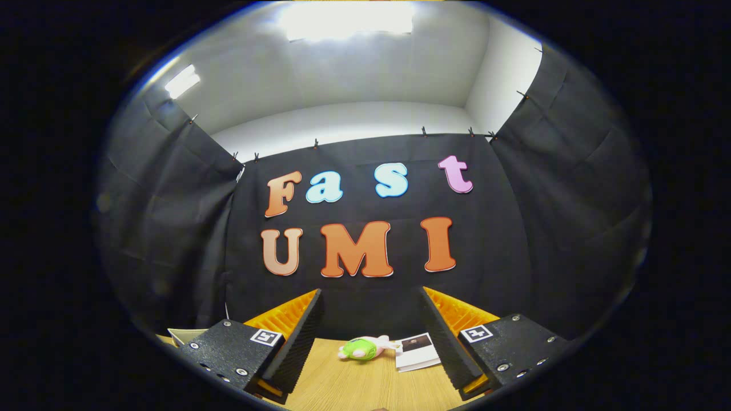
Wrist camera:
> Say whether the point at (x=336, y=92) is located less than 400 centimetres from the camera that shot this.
yep
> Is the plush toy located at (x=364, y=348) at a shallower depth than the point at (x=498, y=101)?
yep
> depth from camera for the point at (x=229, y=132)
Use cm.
196.9 centimetres
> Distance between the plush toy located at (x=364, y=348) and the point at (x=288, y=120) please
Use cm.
260.8 centimetres
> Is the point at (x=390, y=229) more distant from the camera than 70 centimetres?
yep
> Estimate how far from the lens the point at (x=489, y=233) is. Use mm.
848 millimetres
